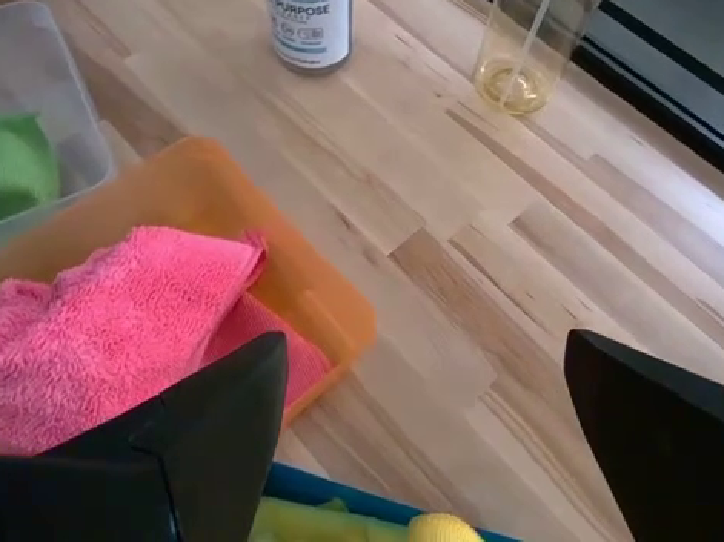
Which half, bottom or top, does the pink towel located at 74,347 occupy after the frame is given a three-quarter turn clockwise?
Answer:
bottom
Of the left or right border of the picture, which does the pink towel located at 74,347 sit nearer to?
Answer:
left
